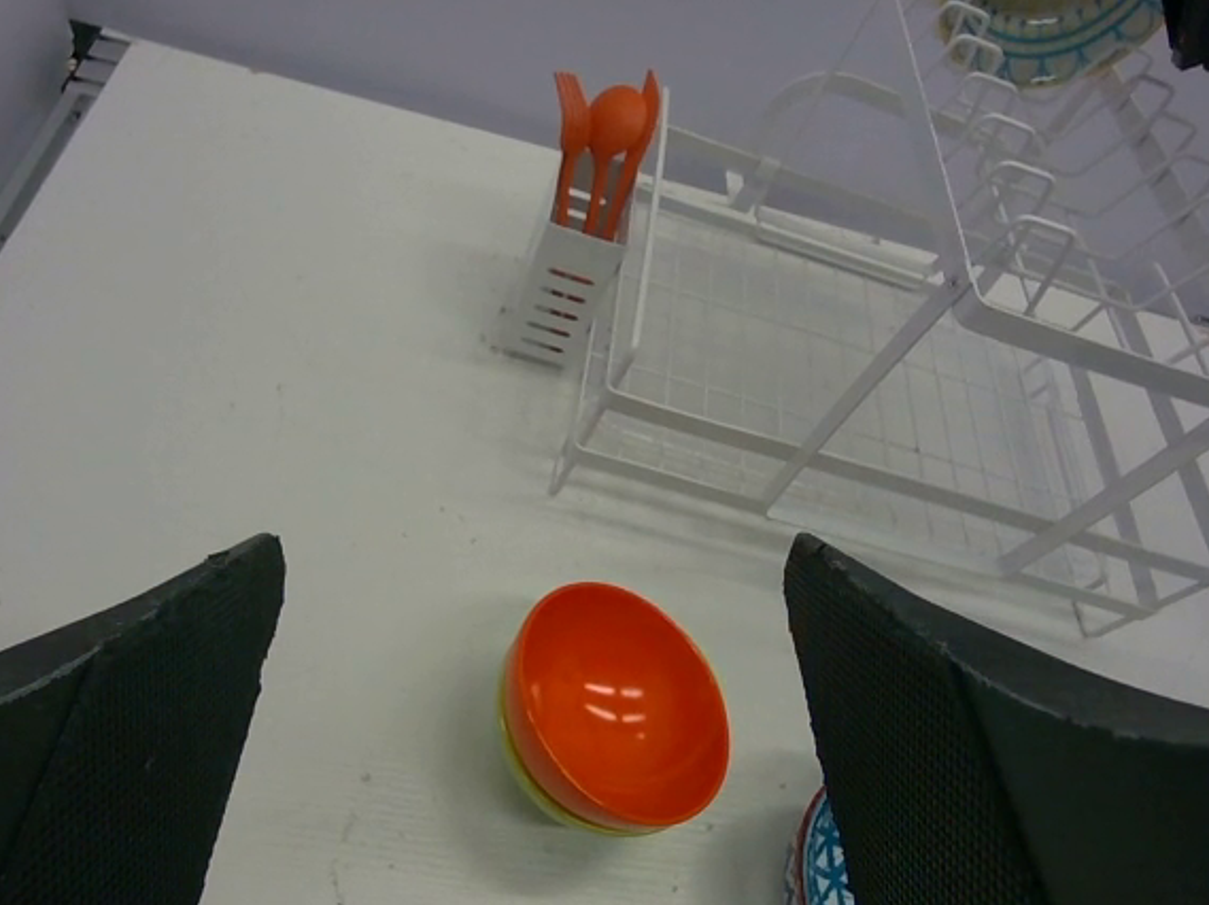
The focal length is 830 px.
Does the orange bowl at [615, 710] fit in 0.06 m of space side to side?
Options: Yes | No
No
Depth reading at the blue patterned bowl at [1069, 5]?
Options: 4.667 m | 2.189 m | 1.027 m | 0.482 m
0.482 m
